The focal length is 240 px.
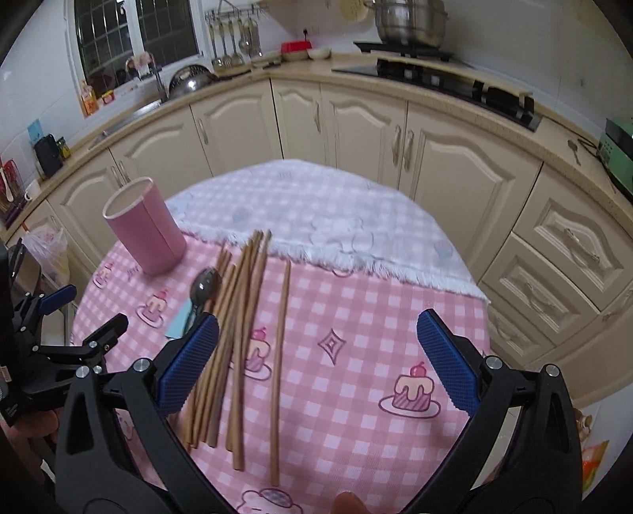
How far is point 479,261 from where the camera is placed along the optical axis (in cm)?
65.4

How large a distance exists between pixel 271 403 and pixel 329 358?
67 mm

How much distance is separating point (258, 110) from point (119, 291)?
114.6cm

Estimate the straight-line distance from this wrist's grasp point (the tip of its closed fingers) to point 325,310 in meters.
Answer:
0.11

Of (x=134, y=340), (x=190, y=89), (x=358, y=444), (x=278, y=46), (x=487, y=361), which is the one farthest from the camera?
(x=278, y=46)

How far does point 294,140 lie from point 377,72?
0.59 metres

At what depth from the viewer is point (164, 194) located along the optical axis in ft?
3.42

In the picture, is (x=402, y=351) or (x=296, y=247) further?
(x=296, y=247)

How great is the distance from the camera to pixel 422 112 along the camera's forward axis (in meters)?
0.56

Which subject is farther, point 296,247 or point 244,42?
point 244,42

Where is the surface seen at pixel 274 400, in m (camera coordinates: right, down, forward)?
(-0.038, 0.135, 0.176)

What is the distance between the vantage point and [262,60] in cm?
124.4

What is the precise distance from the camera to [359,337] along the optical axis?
0.21 meters

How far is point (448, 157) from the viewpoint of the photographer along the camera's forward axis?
576mm

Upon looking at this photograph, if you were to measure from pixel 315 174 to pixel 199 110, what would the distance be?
0.92m

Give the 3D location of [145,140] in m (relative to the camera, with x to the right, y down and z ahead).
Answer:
(-0.784, -0.467, 0.831)

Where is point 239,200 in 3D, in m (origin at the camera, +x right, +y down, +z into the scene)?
(-0.126, -0.068, 0.369)

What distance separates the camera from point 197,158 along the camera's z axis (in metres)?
1.06

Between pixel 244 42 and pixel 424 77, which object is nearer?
pixel 424 77

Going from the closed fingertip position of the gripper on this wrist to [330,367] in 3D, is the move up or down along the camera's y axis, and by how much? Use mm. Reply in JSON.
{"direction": "down", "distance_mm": 73}

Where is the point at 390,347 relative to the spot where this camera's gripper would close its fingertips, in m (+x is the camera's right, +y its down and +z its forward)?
(0.064, 0.059, 0.074)

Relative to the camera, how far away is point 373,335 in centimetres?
21.4

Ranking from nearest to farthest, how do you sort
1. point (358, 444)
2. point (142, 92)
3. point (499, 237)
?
point (358, 444) < point (499, 237) < point (142, 92)

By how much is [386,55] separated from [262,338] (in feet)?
2.96

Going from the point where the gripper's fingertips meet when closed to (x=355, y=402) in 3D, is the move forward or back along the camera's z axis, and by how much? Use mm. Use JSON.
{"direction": "forward", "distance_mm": 43}

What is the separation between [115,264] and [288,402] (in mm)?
351

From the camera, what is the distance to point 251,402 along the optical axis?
0.579ft
